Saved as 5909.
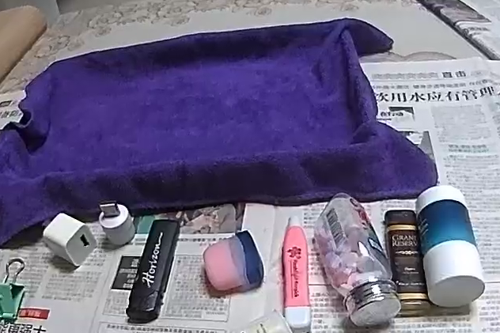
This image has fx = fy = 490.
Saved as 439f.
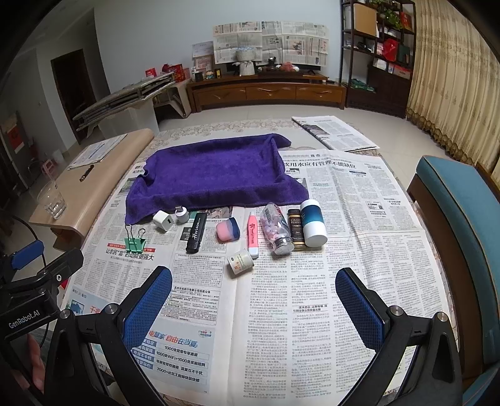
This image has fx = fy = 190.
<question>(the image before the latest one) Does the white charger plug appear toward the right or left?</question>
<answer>Left</answer>
